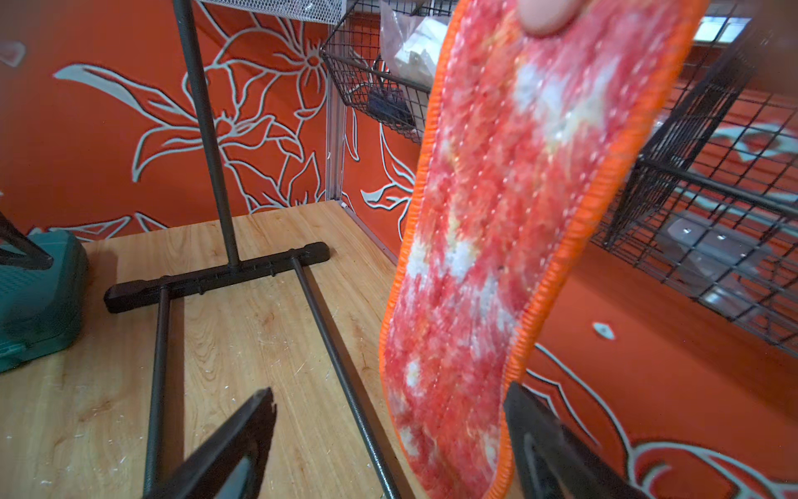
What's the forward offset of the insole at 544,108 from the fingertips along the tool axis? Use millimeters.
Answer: 48 millimeters
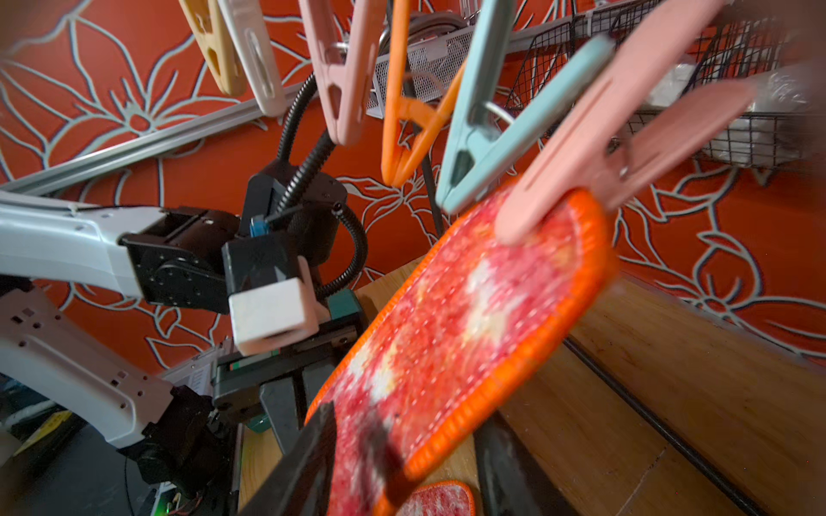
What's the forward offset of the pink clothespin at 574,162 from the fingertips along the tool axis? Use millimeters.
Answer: 6 millimeters
